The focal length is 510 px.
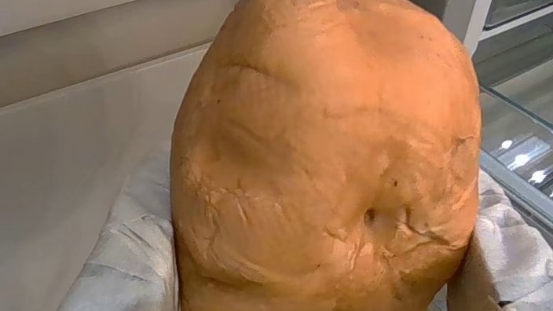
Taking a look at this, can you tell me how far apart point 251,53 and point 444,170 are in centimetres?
4.5

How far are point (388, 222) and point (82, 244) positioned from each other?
0.21m

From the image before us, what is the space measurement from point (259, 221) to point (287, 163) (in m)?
0.01

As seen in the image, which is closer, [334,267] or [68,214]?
[334,267]

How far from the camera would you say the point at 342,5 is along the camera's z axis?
103mm

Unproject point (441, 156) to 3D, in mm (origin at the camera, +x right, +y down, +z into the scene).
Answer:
(33, 0, 102)

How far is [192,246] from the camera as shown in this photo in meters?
0.11

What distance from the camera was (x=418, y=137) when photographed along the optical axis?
100mm

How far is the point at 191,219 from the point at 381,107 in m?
0.04

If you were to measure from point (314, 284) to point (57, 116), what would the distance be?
0.563 ft

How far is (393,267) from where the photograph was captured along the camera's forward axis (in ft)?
0.35

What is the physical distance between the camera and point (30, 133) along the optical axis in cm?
22.6

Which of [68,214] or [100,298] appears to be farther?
[68,214]

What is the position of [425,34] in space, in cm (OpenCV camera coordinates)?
(3.0, -2.4, 10.5)

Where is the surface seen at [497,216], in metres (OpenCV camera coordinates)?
(0.051, 0.014, 0.118)

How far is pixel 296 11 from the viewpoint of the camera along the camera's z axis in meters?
0.10

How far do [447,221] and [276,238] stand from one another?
0.121ft

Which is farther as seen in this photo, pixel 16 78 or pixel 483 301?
pixel 16 78

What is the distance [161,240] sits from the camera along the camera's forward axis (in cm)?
10.8

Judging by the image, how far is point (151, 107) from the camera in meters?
0.25

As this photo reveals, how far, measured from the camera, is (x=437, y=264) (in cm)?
11.0
